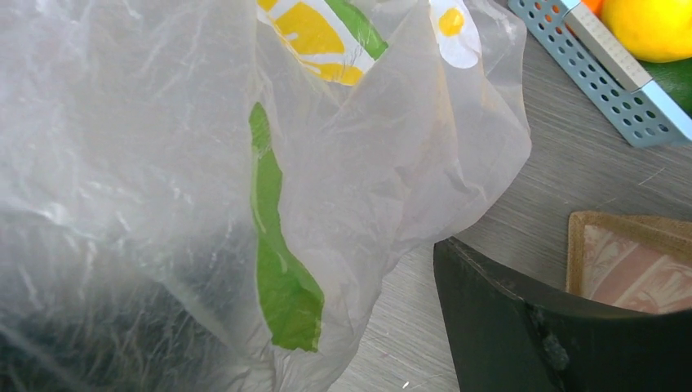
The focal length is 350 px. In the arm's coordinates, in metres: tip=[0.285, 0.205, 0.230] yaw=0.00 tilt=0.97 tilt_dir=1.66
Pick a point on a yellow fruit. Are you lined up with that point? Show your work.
Yellow fruit: pixel (649, 24)
Spot straight below the gripper: (370, 230)
Error right in the picture ≈ 0.200 m
Error up in the picture ≈ 0.144 m
Picture right, in the arm's axes = (cos(yaw), sin(yaw)) = (cos(0.00), sin(0.00)) = (1.000, 0.000)
Picture up, in the arm's axes = (-sin(yaw), cos(yaw)) = (0.000, 1.000)
Move = error right * picture right + error up * picture up = 0.200 * (1.000, 0.000) + 0.144 * (0.000, 1.000) = (0.200, 0.144) m
New position = tip + move = (0.285, 0.205) + (0.200, 0.144) = (0.485, 0.349) m
Length of the move = sqrt(0.200^2 + 0.144^2) = 0.246 m
Lined up (within 0.02 m)? 0.246 >= 0.02, so no
